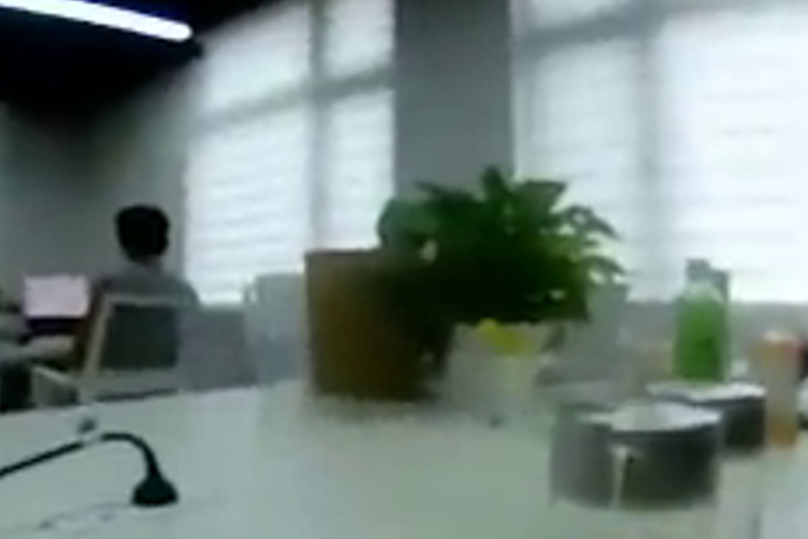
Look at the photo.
Operator: With image rows numbered from the top starting at zero, is the row number of the shiny metal cap at (648, 453) larger than that of the potted plant at (498, 260)?
Robot: yes
Operator: If a ripple spread out evenly in all directions from the camera, which object would it pass first, the potted plant at (498, 260) or the shiny metal cap at (648, 453)?
Robot: the shiny metal cap
Operator: A scanner reads this picture one horizontal line at a time, beginning with the bottom line. Which of the shiny metal cap at (648, 453) or the potted plant at (498, 260) does it reach first?
Robot: the shiny metal cap
Operator: Would it be accurate to say the potted plant at (498, 260) is farther from the camera than the shiny metal cap at (648, 453)?
Robot: yes
